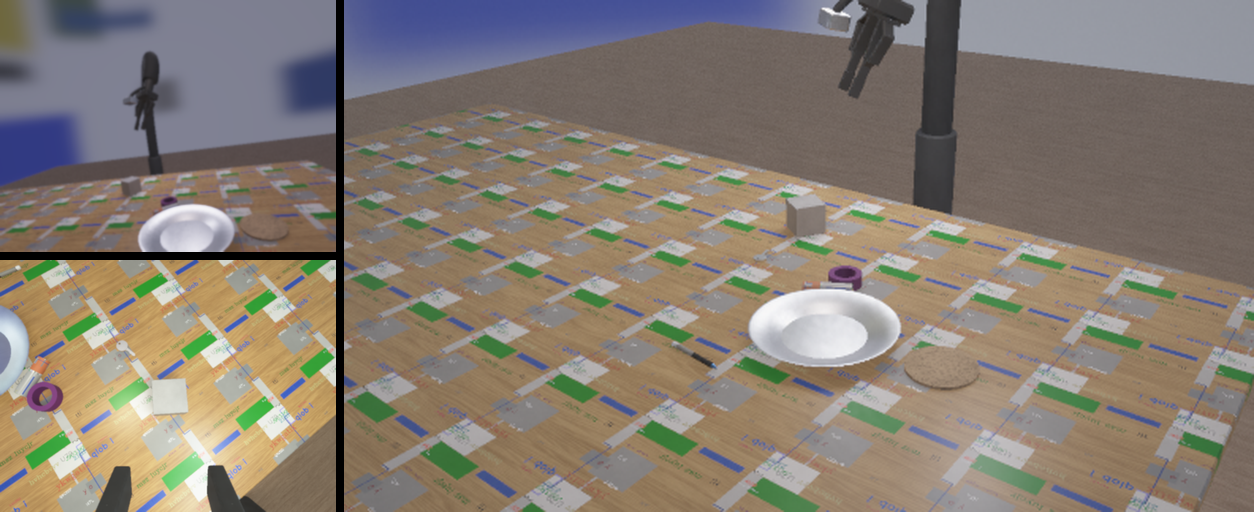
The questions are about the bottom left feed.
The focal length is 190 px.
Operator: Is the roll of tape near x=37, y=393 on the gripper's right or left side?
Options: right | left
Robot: left
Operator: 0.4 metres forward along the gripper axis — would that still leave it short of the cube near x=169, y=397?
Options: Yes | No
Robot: No
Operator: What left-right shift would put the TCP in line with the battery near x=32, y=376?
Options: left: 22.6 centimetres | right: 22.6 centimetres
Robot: left: 22.6 centimetres
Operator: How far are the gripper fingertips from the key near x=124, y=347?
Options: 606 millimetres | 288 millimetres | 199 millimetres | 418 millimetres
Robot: 288 millimetres
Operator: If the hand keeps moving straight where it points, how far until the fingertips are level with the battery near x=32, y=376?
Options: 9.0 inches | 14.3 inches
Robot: 9.0 inches
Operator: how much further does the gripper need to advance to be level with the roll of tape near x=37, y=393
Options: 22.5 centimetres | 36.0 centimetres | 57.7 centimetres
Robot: 22.5 centimetres
